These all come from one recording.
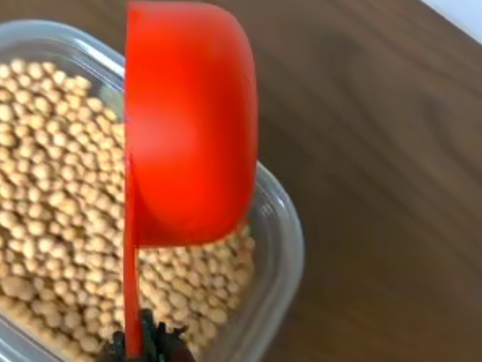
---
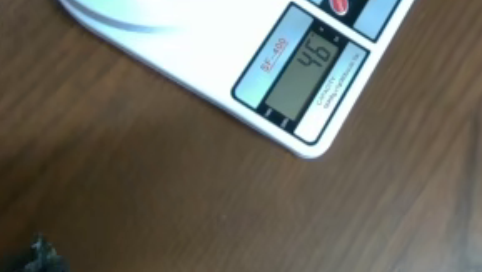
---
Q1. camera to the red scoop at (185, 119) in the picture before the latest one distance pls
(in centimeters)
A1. 10.1 cm

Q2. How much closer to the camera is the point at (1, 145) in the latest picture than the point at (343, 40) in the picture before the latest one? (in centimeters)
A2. 5.1 cm

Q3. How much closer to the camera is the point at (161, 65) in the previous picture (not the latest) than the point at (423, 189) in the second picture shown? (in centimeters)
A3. 20.2 cm

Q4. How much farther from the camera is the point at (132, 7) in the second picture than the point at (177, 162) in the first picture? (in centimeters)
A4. 20.2 cm

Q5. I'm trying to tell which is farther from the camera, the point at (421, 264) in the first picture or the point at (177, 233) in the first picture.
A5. the point at (421, 264) in the first picture

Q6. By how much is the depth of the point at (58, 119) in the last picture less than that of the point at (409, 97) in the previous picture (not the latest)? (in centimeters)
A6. 5.9 cm

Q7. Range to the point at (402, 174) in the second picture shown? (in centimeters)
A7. 30.8 cm

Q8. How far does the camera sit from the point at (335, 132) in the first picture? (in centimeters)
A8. 34.9 cm

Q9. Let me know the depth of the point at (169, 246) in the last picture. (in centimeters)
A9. 30.6 cm

